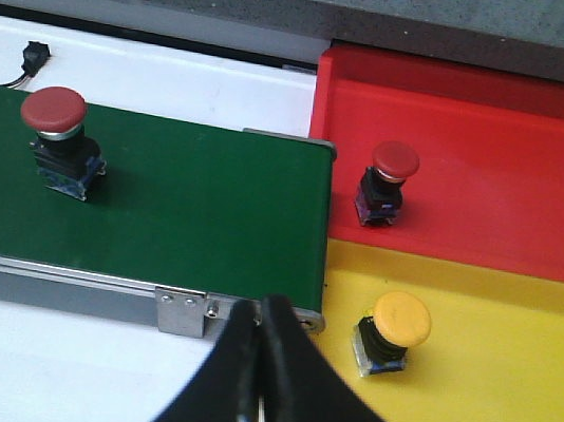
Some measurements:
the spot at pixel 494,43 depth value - 52cm
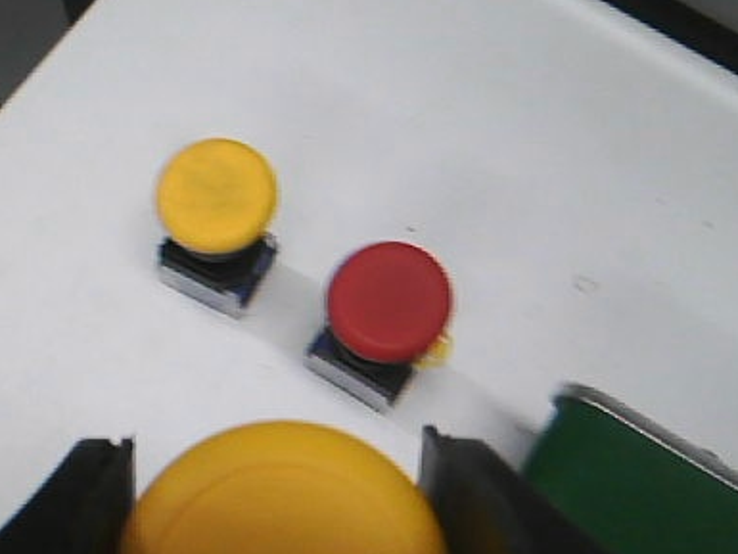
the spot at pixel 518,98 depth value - 40cm
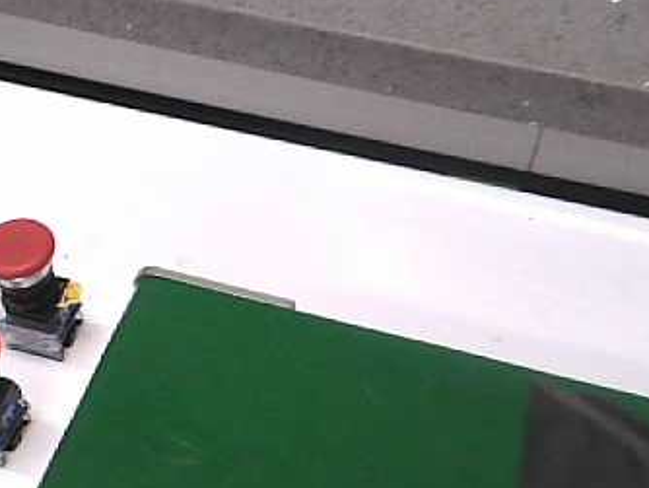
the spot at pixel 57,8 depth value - 59cm
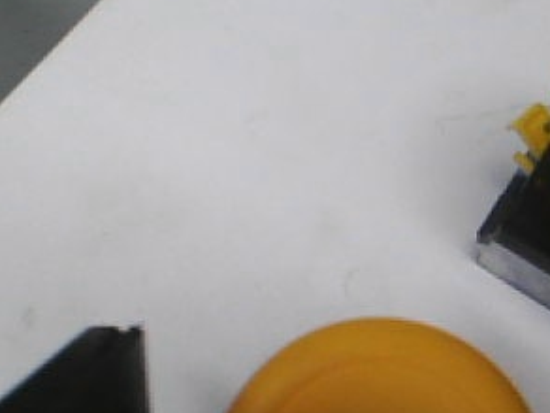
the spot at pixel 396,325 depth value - 11cm
